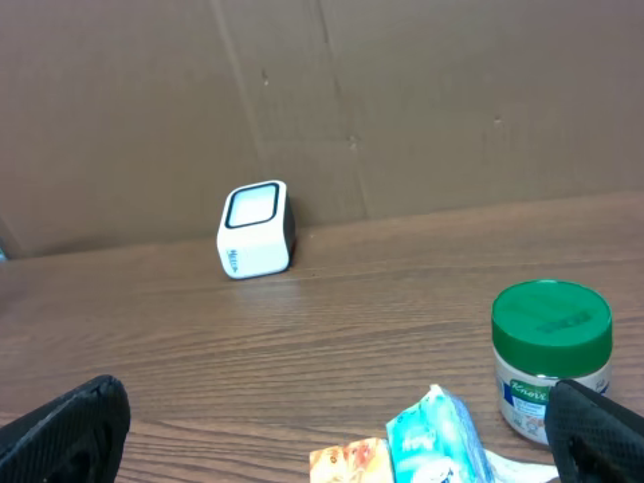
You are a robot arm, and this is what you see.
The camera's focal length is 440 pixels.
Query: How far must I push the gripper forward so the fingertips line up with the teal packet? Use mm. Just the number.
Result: 101
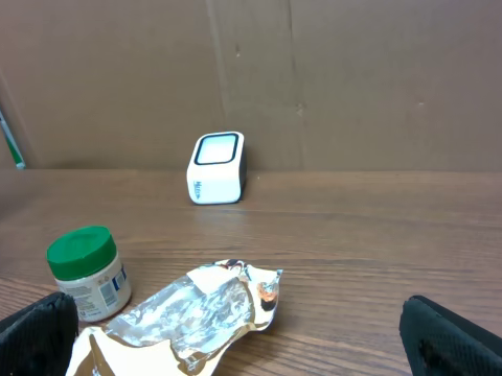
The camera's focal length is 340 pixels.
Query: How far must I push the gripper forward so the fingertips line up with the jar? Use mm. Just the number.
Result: 199
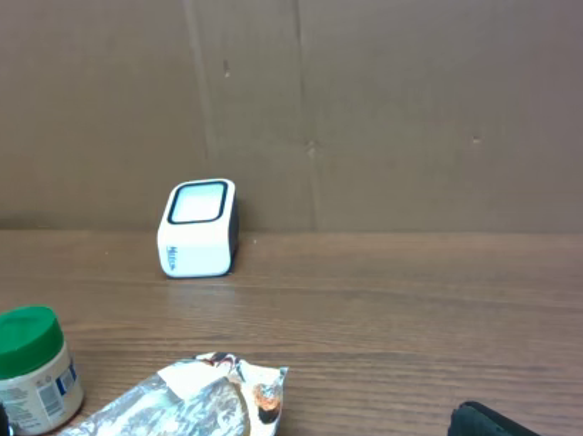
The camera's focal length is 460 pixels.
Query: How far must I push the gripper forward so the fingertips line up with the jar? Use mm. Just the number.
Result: 199
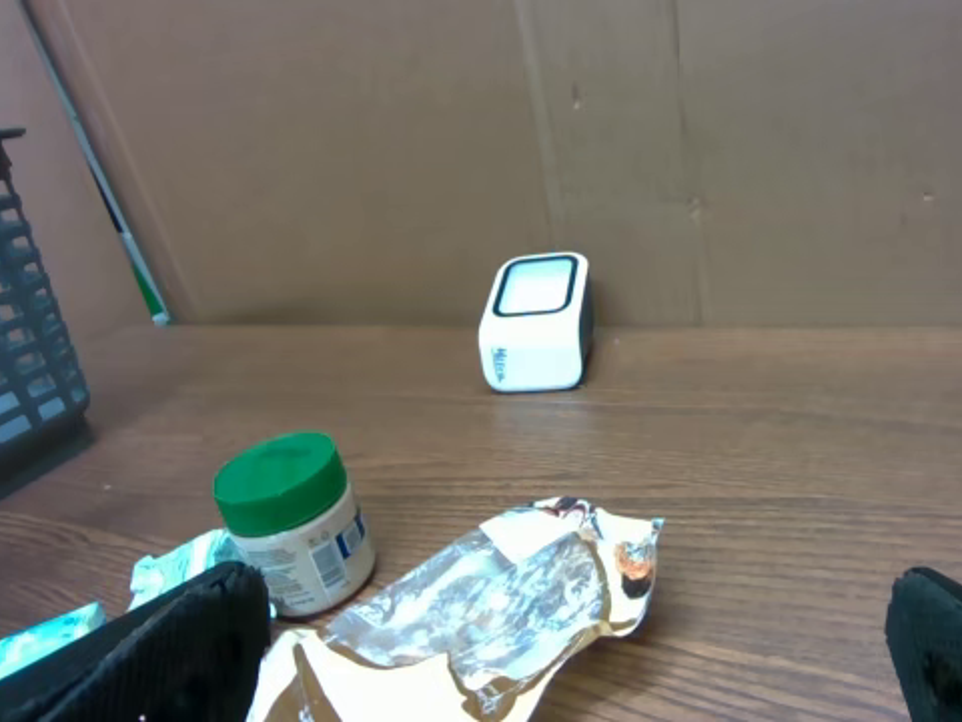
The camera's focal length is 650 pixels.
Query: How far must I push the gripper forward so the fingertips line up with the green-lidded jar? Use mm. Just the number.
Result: 199
